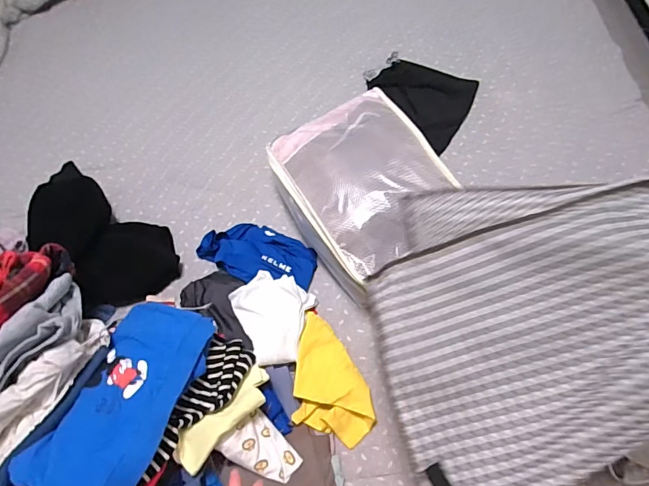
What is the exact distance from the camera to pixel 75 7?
1391 mm

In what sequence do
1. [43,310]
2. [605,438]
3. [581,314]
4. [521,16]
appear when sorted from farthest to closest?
[521,16] > [43,310] > [581,314] > [605,438]

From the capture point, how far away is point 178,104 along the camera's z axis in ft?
4.052

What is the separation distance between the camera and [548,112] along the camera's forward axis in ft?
3.785

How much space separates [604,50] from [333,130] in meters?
0.863

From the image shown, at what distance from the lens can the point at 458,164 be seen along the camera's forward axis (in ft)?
3.592

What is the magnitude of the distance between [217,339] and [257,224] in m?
0.315

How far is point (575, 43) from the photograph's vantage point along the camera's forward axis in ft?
3.986

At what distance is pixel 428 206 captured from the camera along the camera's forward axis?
72.6 centimetres

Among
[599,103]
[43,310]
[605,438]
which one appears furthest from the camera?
[599,103]

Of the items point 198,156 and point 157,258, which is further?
point 198,156

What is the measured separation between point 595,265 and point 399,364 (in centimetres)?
30.9

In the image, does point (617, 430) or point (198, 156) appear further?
point (198, 156)

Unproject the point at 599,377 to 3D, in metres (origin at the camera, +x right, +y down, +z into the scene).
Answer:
(0.361, 0.177, 0.552)

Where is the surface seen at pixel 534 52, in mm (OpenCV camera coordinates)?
(608, -551, 1218)

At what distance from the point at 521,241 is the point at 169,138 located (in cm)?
97.5

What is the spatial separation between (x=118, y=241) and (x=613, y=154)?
127.5cm

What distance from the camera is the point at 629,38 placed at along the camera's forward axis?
1977 mm

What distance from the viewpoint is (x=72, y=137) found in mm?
1212

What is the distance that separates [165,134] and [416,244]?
2.714 ft

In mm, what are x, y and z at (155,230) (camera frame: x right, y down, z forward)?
(-425, -33, 1052)

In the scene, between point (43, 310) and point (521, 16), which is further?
point (521, 16)

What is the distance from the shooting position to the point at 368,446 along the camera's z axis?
85.9 cm
